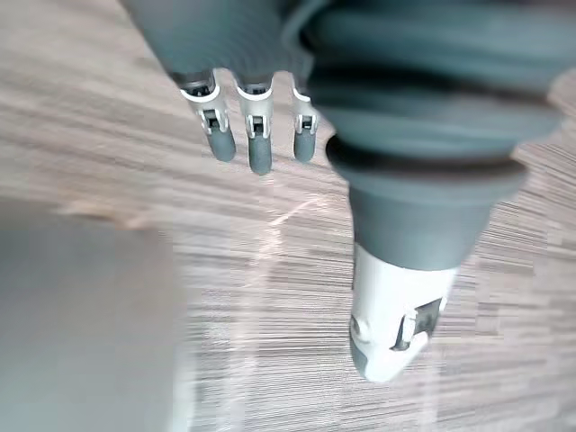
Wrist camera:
Could you estimate how far point (153, 63) is from the camera? 0.484m
Looking at this photo, is point (196, 224) or point (428, 301) farther from where the picture was taken? Point (196, 224)
Can you estimate how far point (153, 63) is from point (106, 58)? 0.070m
What distance separates point (52, 27) from the camera? 0.431m
Quick one: depth of point (106, 58)? 0.454m
